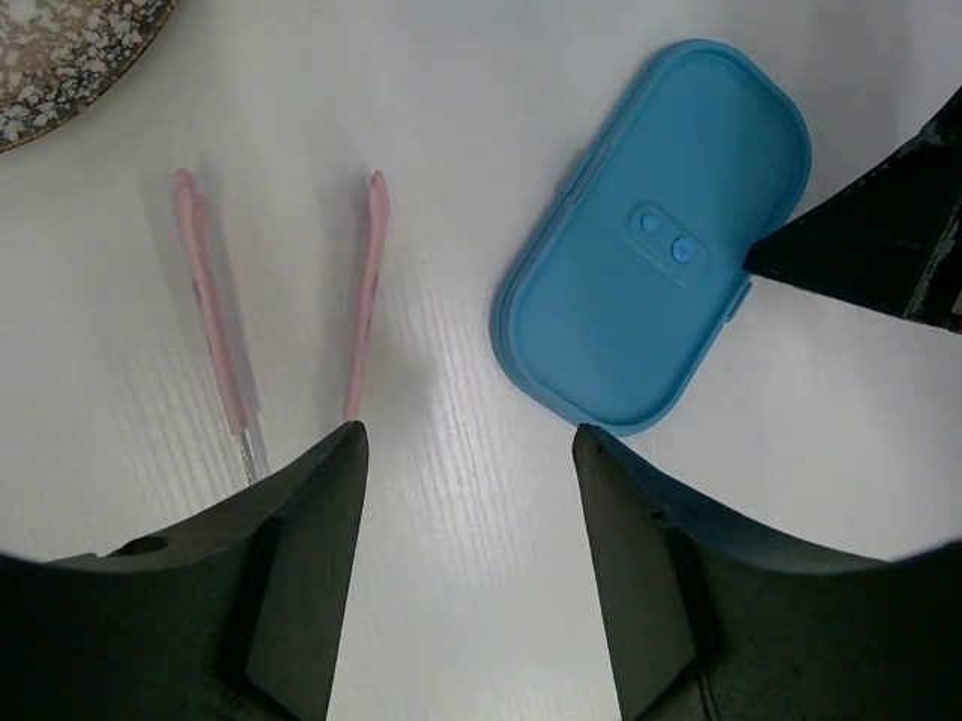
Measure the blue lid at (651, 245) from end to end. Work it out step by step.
Physical span ~ 18.6 cm
Opposite edges: (546, 406), (763, 76)
Apparent span = sqrt((763 - 546)**2 + (406 - 76)**2) = 395 px
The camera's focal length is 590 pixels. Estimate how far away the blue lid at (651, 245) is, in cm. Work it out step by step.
Distance = focal length * physical span / apparent span = 590 * 18.6 / 395 = 27.8 cm
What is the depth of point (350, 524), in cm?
12.8
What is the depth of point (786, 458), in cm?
30.7
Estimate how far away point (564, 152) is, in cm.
26.1
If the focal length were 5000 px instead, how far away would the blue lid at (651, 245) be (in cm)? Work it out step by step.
Distance = focal length * physical span / apparent span = 5000 * 18.6 / 395 = 235.4 cm
